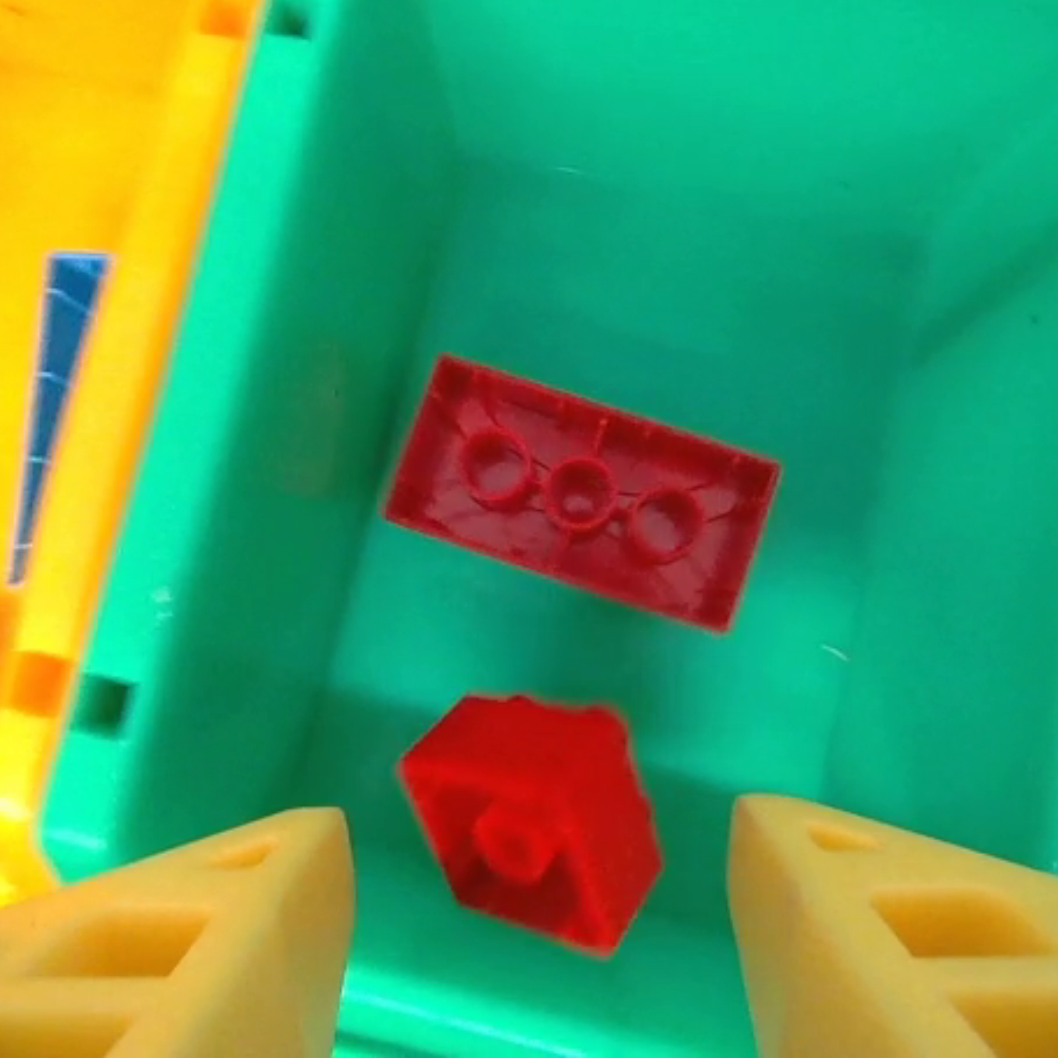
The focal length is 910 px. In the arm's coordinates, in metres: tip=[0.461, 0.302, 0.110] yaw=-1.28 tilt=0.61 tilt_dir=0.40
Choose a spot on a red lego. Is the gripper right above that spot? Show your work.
Red lego: pixel (622, 505)
Where the gripper would land: (557, 792)
Offset right in the image ≈ 0.010 m
Offset up in the image ≈ 0.045 m
Image right, in the arm's axes = (cos(yaw), sin(yaw)) = (cos(-1.28), sin(-1.28)) = (0.287, -0.958)
Image up, in the arm's axes = (-sin(yaw), cos(yaw)) = (0.958, 0.287)
Move = offset right · image right + offset up · image up = 0.010 · (0.287, -0.958) + 0.045 · (0.958, 0.287) = (0.046, 0.003) m
New position = tip + move = (0.461, 0.302) + (0.046, 0.003) = (0.507, 0.305) m
Length of the move = √(0.046² + 0.003²) = 0.046 m
Lined up (within 0.02 m)? 0.046 ≥ 0.02, so no
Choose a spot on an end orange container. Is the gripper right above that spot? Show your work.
End orange container: pixel (1, 105)
Where the gripper would land: (557, 792)
Offset right in the image ≈ -0.122 m
Offset up in the image ≈ 0.141 m
Image right, in the arm's axes = (cos(yaw), sin(yaw)) = (cos(-1.28), sin(-1.28)) = (0.287, -0.958)
Image up, in the arm's axes = (-sin(yaw), cos(yaw)) = (0.958, 0.287)
Move = offset right · image right + offset up · image up = -0.122 · (0.287, -0.958) + 0.141 · (0.958, 0.287) = (0.100, 0.157) m
New position = tip + move = (0.461, 0.302) + (0.100, 0.157) = (0.561, 0.459) m
Length of the move = √(0.100² + 0.157²) = 0.186 m
Lined up (within 0.02 m)? 0.186 ≥ 0.02, so no
